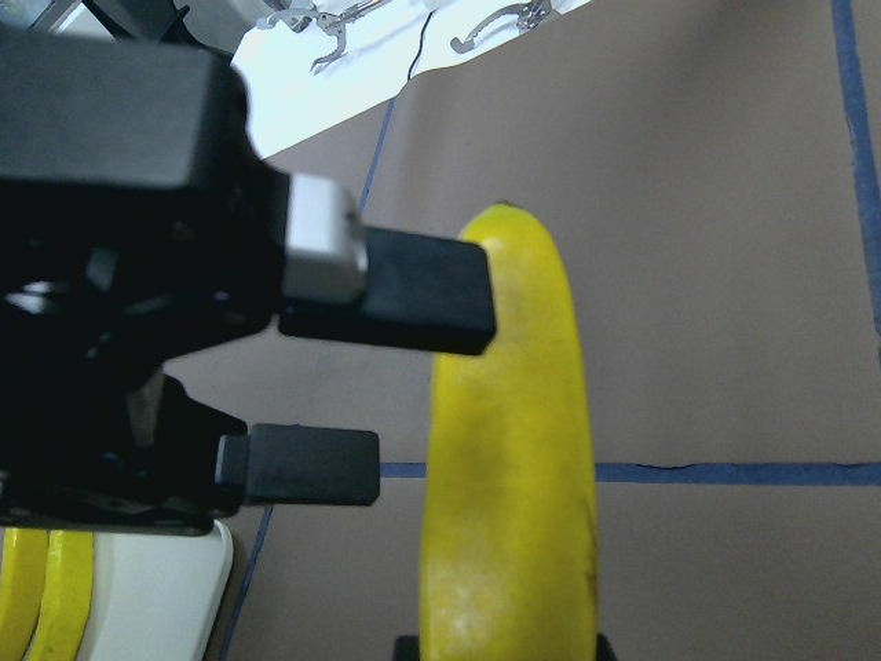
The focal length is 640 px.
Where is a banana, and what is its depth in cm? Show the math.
Pixel: (510, 515)
Endpoints: (431, 433), (589, 433)
Size in the image = 589 - 431 = 158 px
Physical size ≈ 3.2 cm
Distance = focal length · physical size / size in the image = 640 · 3.2 / 158 = 13.0 cm
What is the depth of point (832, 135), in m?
0.338
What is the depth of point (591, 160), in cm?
44.2
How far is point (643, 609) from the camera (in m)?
0.287
